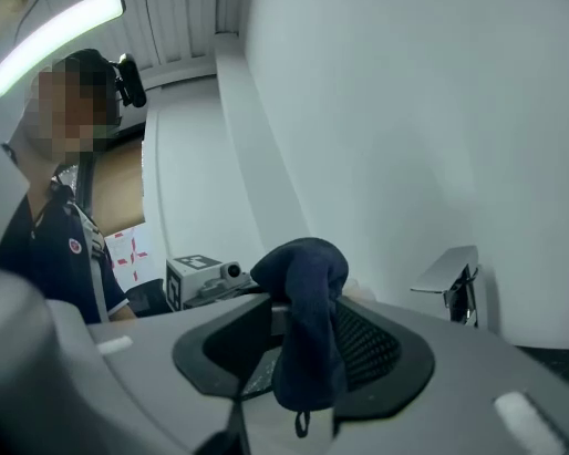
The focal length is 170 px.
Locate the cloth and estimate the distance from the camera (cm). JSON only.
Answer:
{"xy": [307, 272], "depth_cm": 10.4}

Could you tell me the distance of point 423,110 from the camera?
154 mm

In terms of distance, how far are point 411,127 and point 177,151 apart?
4.079ft

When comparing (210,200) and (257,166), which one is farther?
(210,200)

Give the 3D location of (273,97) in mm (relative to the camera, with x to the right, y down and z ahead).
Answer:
(-57, -557, 607)

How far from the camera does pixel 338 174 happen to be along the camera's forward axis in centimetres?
39.2

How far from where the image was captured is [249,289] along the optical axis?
0.678 feet

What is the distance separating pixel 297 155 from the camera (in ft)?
1.878

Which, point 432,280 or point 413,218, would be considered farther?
point 413,218

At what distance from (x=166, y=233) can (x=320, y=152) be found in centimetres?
92.5

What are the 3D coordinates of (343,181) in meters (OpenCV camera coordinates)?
(0.143, -0.113, 0.379)

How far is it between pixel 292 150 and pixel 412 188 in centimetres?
47.6

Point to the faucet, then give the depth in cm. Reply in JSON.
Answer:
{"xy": [451, 272], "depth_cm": 11.3}

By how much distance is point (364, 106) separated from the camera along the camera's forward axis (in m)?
0.246

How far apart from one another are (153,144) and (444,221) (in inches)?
58.30

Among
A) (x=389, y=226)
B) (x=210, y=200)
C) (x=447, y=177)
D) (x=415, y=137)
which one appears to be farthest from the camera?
(x=210, y=200)

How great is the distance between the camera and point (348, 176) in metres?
0.359

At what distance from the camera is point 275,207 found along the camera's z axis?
26.22 inches

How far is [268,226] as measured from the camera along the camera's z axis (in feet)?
2.126
